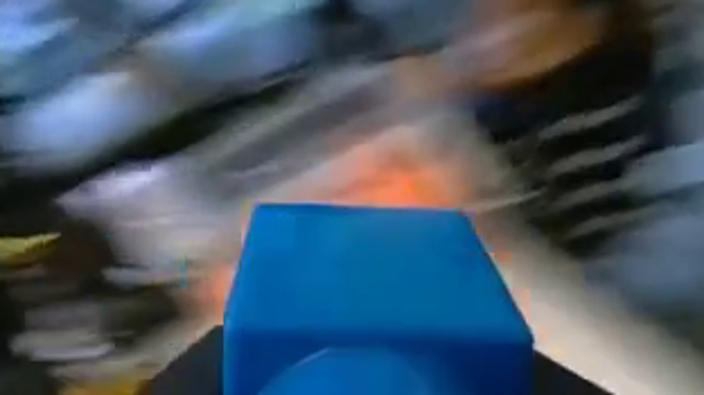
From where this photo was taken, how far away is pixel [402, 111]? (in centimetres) 75.2 centimetres
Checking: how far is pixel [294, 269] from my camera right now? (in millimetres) 77 millimetres
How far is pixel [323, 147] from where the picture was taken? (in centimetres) 73.9 centimetres
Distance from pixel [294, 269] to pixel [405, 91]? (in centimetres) 68.6 centimetres
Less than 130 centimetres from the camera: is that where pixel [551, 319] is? Yes
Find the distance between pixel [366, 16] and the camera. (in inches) 39.4 inches
